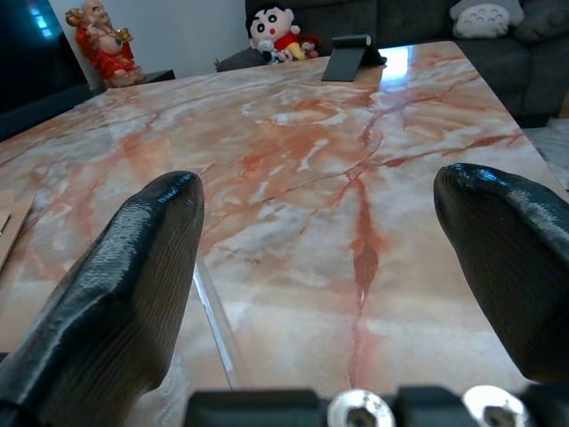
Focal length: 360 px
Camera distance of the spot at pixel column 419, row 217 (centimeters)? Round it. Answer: 26 cm
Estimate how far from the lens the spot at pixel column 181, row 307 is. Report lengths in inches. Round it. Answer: 3 in
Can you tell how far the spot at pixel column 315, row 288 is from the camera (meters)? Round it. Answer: 0.22 m
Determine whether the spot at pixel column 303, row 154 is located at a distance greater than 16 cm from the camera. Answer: Yes
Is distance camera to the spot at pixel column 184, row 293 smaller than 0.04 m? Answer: No
